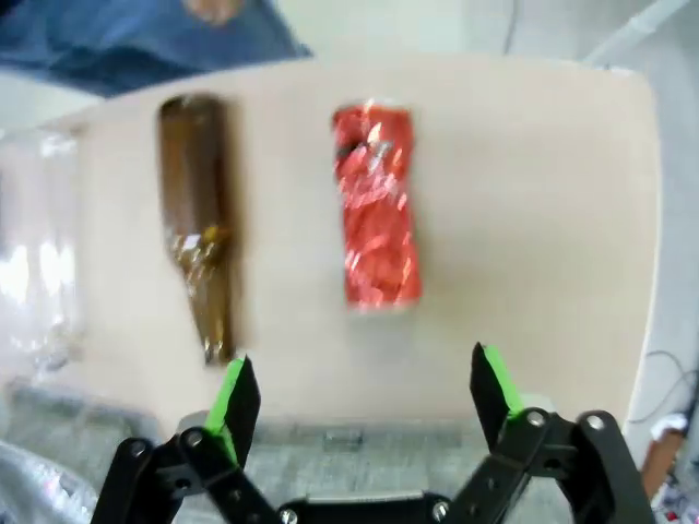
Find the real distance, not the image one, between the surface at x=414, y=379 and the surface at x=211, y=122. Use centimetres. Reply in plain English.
The 3D distance between the surface at x=414, y=379 and the surface at x=211, y=122 comes to 23.8 centimetres.

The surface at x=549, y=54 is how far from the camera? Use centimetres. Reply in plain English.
The range from the camera to the surface at x=549, y=54 is 97.5 centimetres.

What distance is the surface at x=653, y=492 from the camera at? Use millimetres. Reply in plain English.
Seen from the camera, the surface at x=653, y=492 lies at a depth of 1022 millimetres.

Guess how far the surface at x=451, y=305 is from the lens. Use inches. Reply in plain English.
Looking through the camera, the surface at x=451, y=305 is about 11.0 inches away.

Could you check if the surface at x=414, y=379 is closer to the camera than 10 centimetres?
No.

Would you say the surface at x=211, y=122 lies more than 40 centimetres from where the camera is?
No.

